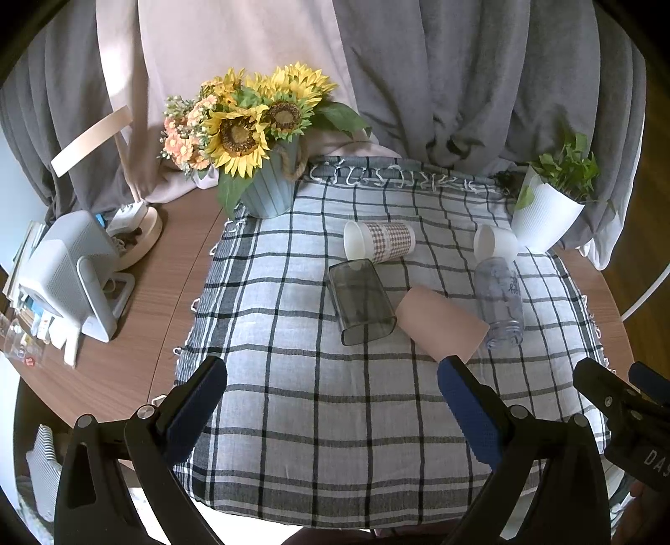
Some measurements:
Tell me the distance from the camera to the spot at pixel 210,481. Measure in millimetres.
205mm
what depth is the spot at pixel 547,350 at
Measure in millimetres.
286mm
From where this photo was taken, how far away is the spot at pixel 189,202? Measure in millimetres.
519mm
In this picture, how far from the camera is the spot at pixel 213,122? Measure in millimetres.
236mm
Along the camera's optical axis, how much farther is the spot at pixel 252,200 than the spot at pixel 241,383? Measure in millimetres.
136mm
